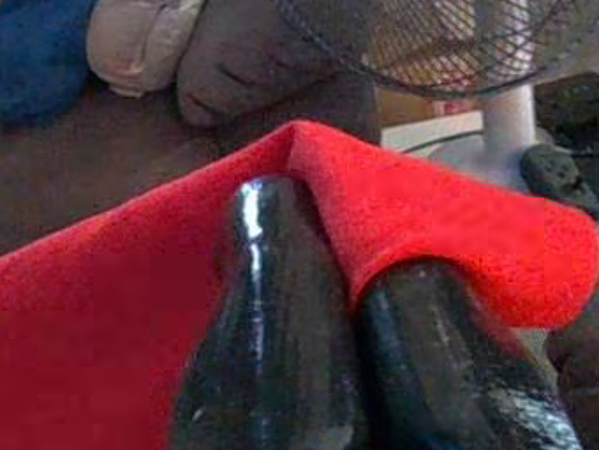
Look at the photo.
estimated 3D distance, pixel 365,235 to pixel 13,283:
6.8 centimeters
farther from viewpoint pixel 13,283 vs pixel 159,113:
pixel 159,113
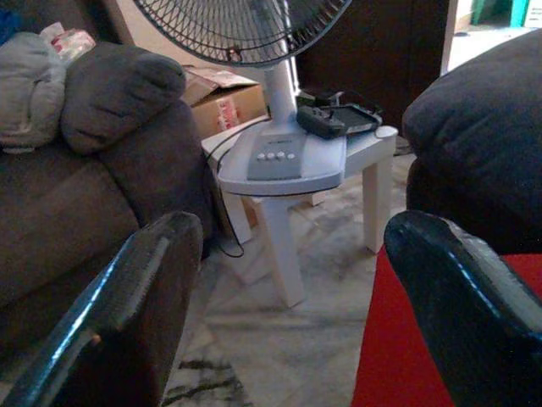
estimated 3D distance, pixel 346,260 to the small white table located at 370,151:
32.0 centimeters
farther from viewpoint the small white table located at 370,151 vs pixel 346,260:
pixel 346,260
